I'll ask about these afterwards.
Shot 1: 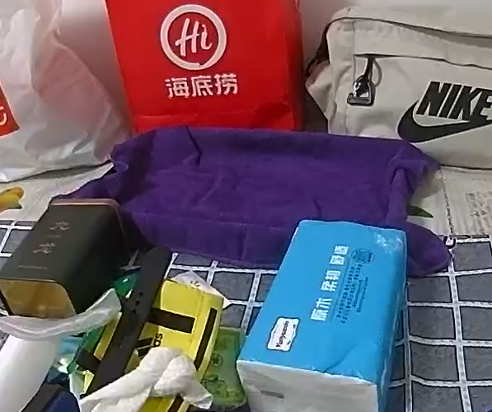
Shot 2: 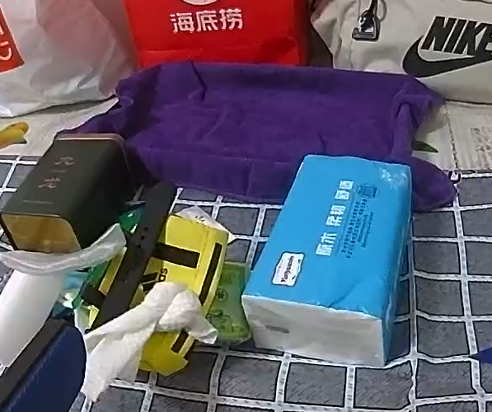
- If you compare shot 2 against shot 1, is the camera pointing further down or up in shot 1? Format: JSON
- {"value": "up"}
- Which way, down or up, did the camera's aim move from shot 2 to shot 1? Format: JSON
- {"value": "up"}
